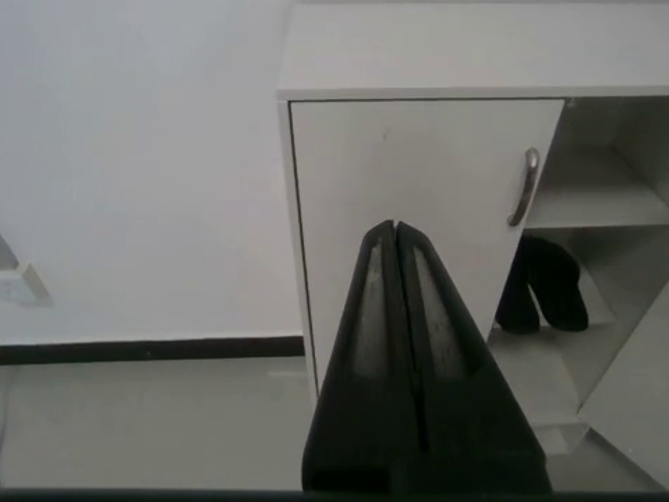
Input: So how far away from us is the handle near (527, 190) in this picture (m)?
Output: ~0.508 m.
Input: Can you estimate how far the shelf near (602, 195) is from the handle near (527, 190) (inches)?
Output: ~11.3 in.
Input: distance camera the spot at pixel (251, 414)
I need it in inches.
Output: ~44.6 in.
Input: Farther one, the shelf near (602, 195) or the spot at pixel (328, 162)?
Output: The shelf near (602, 195).
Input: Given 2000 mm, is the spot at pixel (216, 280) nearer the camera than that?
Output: Yes.
